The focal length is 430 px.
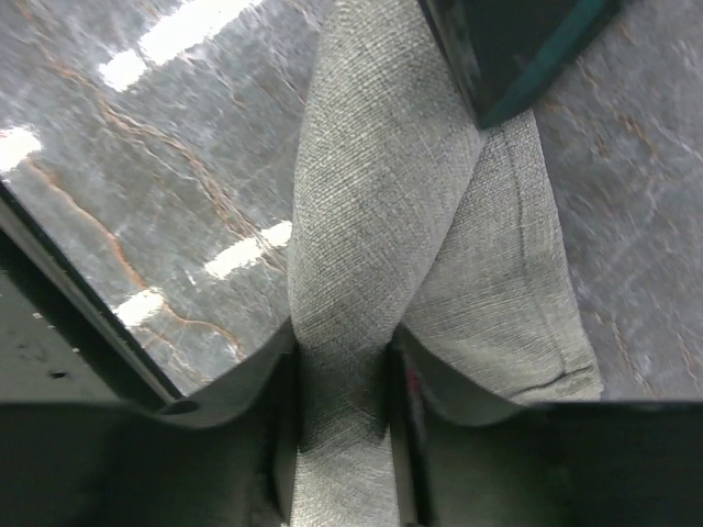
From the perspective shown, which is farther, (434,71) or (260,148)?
(260,148)

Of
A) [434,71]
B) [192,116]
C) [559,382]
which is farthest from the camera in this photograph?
[559,382]

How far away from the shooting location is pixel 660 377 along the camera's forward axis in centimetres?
15.9

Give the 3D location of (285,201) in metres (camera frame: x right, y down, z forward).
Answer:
(-0.020, -0.020, 0.136)

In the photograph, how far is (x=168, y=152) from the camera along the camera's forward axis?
0.131 metres

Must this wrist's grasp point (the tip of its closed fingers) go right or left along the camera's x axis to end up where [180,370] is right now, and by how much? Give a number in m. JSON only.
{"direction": "left", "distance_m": 0.064}

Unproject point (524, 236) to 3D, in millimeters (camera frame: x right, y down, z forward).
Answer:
(55, -9, 134)

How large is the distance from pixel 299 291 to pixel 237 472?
6.6 cm

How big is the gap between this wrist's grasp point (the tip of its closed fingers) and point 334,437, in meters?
0.040

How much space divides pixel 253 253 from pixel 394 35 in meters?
0.079

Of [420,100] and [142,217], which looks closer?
[420,100]

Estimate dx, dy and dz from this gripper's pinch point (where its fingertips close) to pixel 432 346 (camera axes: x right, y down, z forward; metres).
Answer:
(0.031, 0.008, 0.001)

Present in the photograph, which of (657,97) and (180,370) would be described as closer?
(657,97)

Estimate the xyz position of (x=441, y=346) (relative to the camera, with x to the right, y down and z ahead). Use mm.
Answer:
(32, 29, 150)

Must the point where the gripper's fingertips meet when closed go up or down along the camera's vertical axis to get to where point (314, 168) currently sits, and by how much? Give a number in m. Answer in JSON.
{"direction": "up", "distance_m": 0.046}

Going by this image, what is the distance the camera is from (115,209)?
139mm

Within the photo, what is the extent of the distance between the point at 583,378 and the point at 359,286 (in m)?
0.099

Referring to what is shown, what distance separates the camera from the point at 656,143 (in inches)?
4.90

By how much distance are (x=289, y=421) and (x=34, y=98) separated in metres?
0.120

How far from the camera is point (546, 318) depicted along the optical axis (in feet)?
0.478

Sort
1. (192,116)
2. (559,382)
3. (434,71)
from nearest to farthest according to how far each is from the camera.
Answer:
(434,71) → (192,116) → (559,382)

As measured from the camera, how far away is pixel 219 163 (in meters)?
0.132

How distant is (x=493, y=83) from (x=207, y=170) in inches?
3.39

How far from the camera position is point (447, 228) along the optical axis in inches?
4.93

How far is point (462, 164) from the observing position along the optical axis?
11.7 centimetres

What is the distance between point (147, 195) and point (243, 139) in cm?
3.7

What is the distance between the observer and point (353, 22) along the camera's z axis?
0.104 m
